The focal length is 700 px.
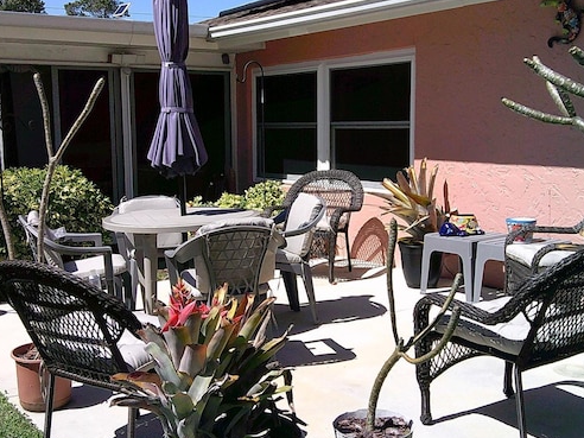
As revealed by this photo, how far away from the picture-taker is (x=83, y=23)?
303 inches

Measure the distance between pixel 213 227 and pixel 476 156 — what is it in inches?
130

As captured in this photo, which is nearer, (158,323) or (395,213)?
(158,323)

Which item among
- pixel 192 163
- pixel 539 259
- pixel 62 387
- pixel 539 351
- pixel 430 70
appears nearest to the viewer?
pixel 539 351

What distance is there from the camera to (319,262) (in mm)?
7934

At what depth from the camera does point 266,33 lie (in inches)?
325

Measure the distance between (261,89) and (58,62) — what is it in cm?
265

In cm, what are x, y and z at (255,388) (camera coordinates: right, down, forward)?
(-13, 63, 260)

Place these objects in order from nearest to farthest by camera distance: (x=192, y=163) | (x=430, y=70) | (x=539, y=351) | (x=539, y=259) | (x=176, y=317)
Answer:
(x=176, y=317), (x=539, y=351), (x=539, y=259), (x=192, y=163), (x=430, y=70)

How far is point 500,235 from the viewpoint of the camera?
6.26 metres

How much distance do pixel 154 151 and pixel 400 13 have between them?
269 cm

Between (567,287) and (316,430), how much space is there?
1446 mm

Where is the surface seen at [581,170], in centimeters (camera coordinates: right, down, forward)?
(245, -41, 593)

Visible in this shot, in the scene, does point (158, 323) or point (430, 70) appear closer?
point (158, 323)

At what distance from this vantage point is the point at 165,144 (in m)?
5.95

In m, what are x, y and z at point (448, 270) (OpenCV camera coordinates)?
(1.57, 0.51, 7.07)

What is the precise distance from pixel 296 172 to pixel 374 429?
21.3ft

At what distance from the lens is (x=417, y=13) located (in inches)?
257

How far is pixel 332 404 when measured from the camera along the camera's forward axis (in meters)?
3.99

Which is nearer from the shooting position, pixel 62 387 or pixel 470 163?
pixel 62 387

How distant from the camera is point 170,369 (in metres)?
2.52

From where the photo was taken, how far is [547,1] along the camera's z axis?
5952 mm

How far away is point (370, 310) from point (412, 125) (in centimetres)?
235
